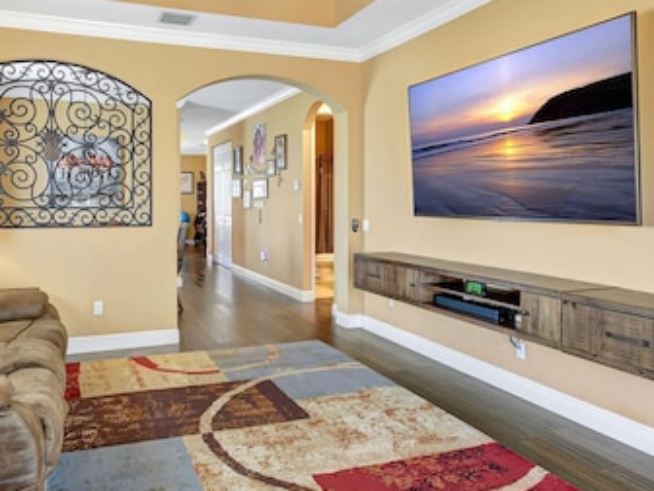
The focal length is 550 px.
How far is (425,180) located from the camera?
4372mm

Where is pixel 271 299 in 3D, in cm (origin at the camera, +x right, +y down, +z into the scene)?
(-74, 66, 701)

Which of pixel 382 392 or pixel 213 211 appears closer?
pixel 382 392

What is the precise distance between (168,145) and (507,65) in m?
2.78

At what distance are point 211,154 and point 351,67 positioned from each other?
658 cm

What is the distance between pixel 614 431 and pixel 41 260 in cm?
415

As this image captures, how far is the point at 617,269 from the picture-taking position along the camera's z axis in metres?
3.19

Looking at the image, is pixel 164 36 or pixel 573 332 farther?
pixel 164 36

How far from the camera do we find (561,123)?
3.20m

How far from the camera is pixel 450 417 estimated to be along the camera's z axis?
3405mm

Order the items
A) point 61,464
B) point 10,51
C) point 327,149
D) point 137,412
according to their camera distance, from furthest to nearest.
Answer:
point 327,149 > point 10,51 > point 137,412 > point 61,464

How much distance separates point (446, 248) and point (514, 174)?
1020mm

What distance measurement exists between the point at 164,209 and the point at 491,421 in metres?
3.03

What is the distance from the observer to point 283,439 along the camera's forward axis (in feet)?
9.92

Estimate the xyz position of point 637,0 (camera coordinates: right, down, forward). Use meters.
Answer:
(1.60, -1.29, 2.96)

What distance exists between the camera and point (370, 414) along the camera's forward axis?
3414mm

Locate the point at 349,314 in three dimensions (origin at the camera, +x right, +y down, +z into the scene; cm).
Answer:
(19, 67, 566)

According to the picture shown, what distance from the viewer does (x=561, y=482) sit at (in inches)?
108

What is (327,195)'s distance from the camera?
10133mm

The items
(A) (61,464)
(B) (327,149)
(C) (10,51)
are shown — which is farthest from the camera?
(B) (327,149)

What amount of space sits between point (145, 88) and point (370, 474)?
350 centimetres

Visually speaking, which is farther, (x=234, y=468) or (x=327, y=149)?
(x=327, y=149)

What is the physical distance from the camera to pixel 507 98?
3525 millimetres
